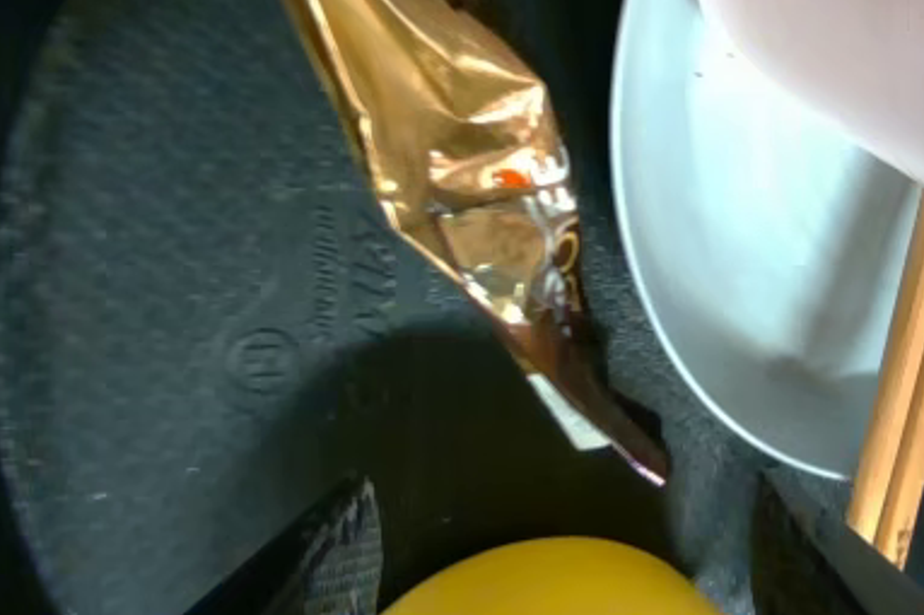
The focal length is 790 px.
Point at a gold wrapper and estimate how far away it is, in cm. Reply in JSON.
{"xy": [437, 95], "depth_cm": 12.0}
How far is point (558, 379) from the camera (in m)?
0.161
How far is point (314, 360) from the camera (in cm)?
15.5
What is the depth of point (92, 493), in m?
0.150
